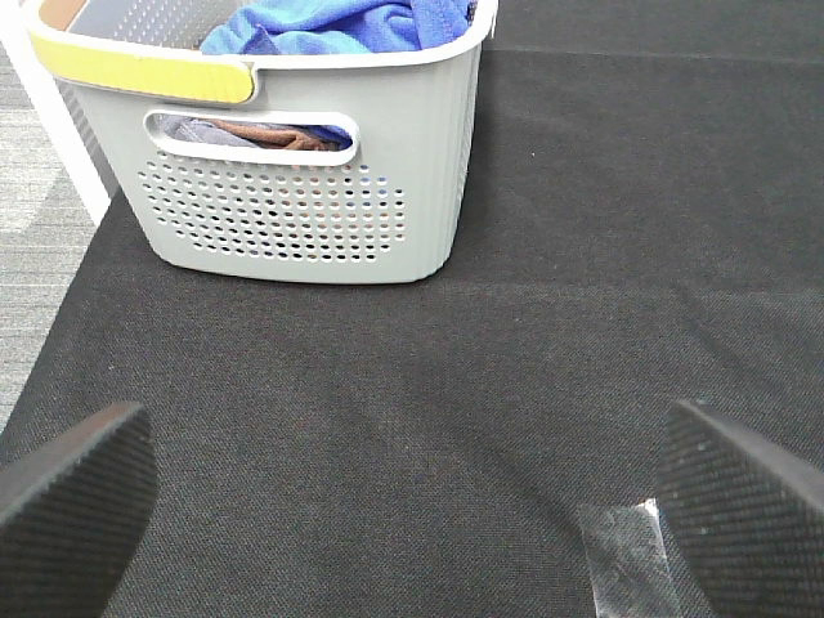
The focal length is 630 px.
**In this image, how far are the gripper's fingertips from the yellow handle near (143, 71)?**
0.286 meters from the fingertips.

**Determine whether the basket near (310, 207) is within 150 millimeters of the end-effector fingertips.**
no

